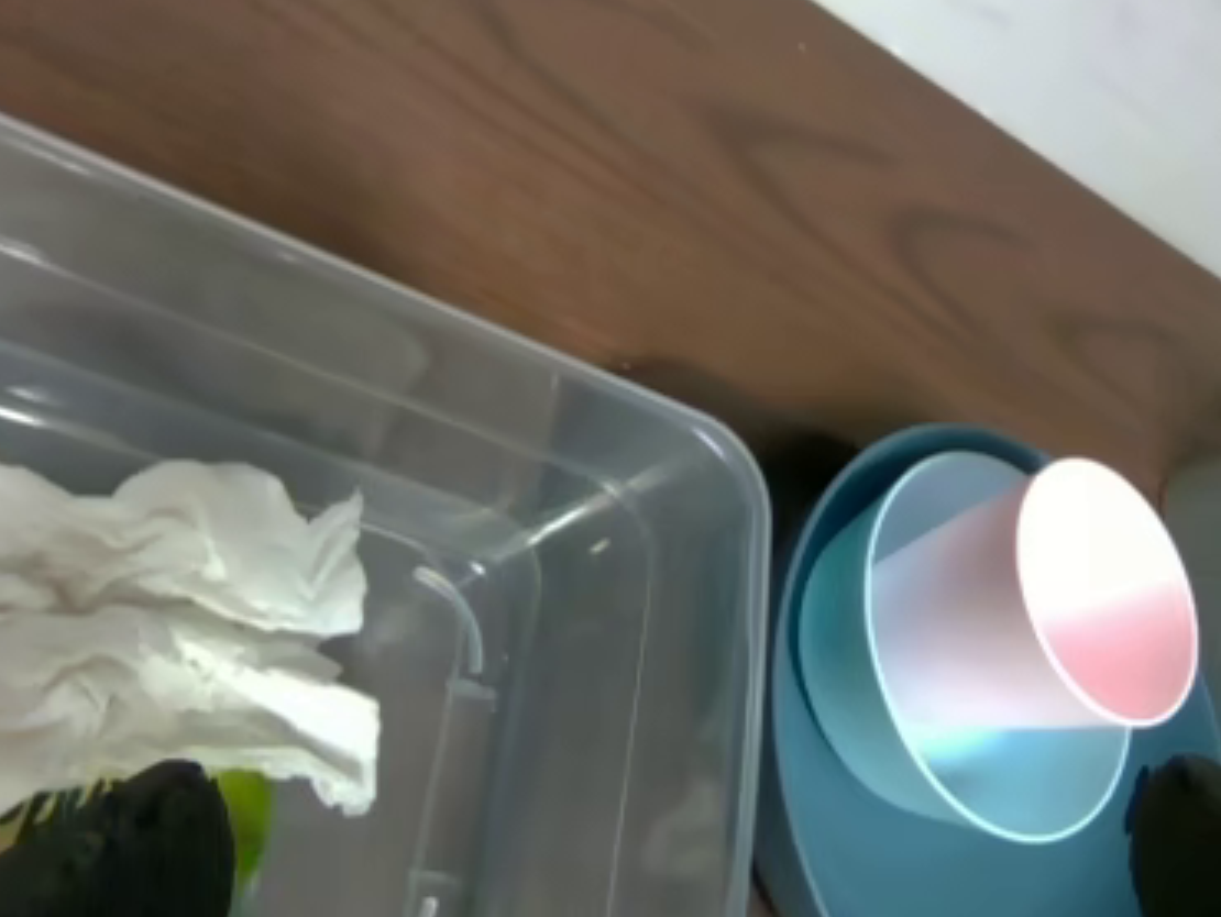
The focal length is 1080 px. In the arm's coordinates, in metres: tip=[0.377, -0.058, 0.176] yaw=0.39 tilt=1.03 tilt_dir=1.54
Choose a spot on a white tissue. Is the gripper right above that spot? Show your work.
White tissue: at (1, 638)
Spot straight below the gripper: (186, 883)
Offset right in the image ≈ -0.048 m
Offset up in the image ≈ 0.040 m
Image right, in the arm's axes = (cos(yaw), sin(yaw)) = (cos(0.39), sin(0.39)) = (0.925, 0.380)
Image up, in the arm's axes = (-sin(yaw), cos(yaw)) = (-0.380, 0.925)
Move = offset right · image right + offset up · image up = -0.048 · (0.925, 0.380) + 0.040 · (-0.380, 0.925) = (-0.060, 0.019) m
Target = tip + move = (0.377, -0.058) + (-0.060, 0.019) = (0.317, -0.039) m
Length of the move = √((-0.060)² + 0.019²) = 0.063 m
Lined up (within 0.02 m)? 0.063 ≥ 0.02, so no
